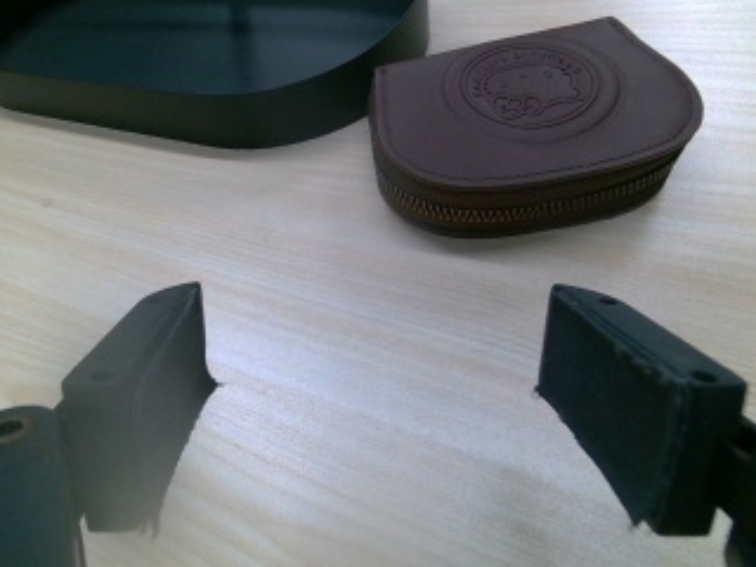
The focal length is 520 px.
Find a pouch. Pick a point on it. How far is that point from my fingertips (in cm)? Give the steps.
Where the fingertips would meet: pixel (368, 313), depth ≈ 11.2 cm
Pouch: pixel (535, 126), depth ≈ 17.1 cm
Forward = object depth - fingertip depth = 17.1 - 11.2 = 5.9 cm
Right of the fingertips ≈ 6.0 cm
Down from the fingertips ≈ -5.9 cm
Distance = √(forward² + right² + down²) = √(5.9² + 6.0² + (-5.9)²) = 10.3 cm
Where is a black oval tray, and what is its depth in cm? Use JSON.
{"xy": [232, 74], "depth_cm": 27.0}
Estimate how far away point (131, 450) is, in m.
0.07
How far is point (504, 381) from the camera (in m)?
0.15
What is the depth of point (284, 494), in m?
0.14
